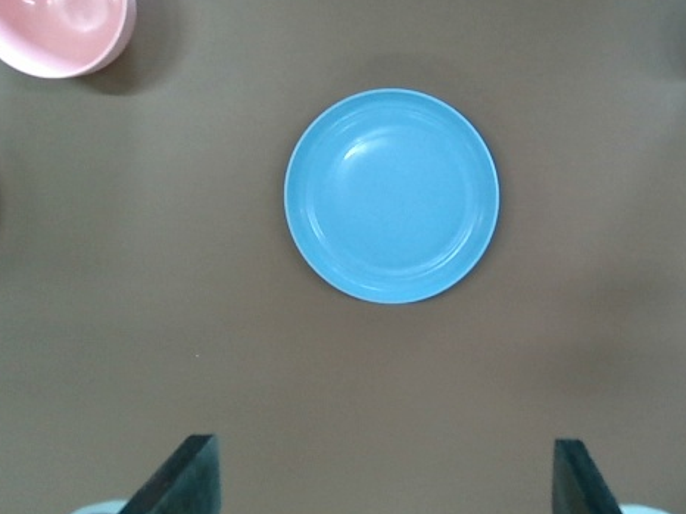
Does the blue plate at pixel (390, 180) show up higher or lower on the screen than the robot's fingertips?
higher
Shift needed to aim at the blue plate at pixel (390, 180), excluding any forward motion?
left by 2.2 cm, up by 7.7 cm
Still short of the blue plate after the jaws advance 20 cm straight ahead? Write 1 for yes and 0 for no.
1
